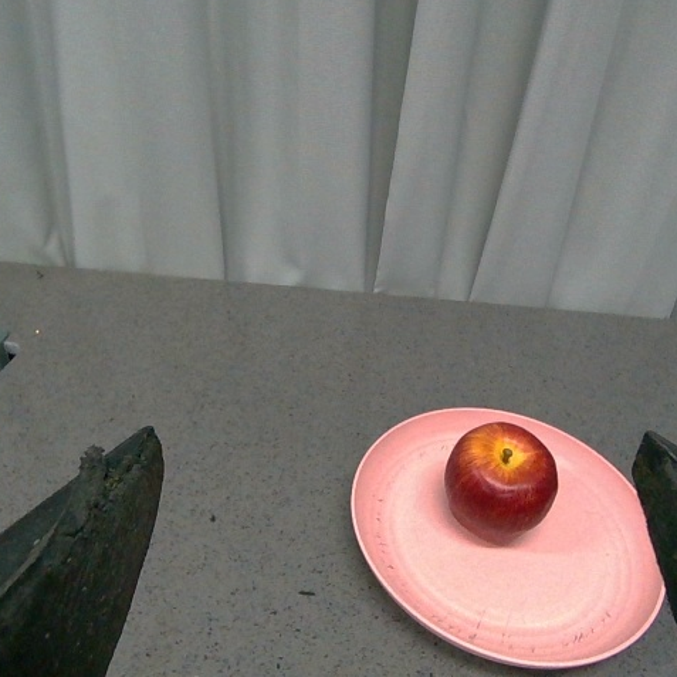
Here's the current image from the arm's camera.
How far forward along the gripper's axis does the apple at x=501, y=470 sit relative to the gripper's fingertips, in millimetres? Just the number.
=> 219
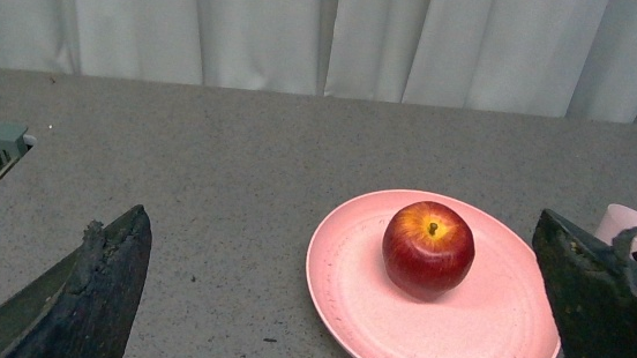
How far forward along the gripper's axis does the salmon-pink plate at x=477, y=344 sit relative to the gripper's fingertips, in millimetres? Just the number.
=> 169
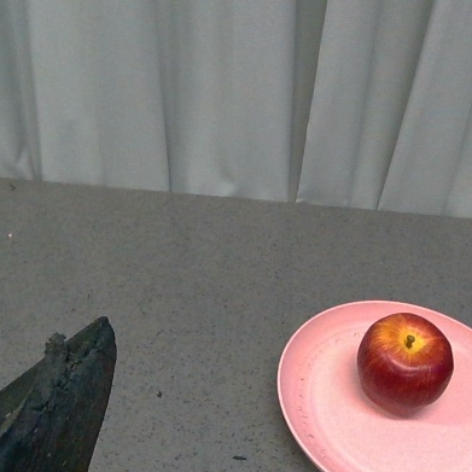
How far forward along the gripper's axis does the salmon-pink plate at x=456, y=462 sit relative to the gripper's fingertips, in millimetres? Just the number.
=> 168
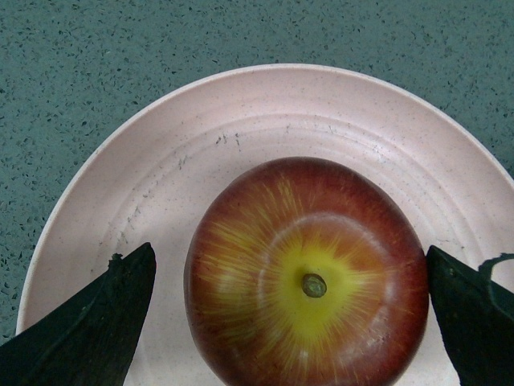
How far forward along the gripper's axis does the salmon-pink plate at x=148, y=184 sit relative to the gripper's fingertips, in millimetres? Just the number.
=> 56
